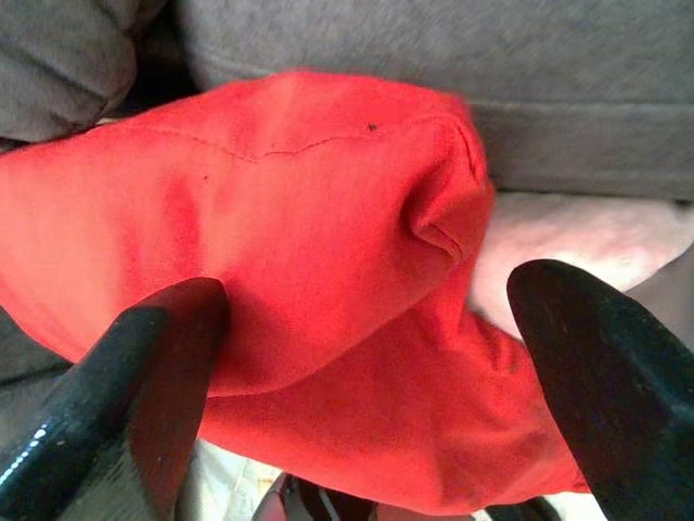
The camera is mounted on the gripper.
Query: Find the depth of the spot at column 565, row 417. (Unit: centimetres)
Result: 8.1
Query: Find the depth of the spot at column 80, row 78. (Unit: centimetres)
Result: 14.5
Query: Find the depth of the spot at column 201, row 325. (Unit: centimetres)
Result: 8.2
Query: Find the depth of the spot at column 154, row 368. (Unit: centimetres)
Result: 6.4
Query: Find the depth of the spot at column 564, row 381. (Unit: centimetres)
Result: 8.0
